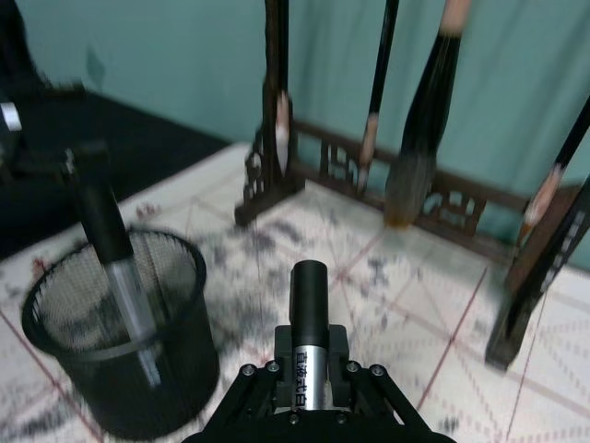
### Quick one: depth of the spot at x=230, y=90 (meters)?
0.487

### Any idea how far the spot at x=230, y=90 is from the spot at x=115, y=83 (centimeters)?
27.8

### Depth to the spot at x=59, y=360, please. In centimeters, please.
16.1

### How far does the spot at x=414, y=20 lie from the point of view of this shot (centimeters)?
32.2

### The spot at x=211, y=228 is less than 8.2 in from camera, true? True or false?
false

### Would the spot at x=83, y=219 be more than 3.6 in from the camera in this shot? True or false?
true

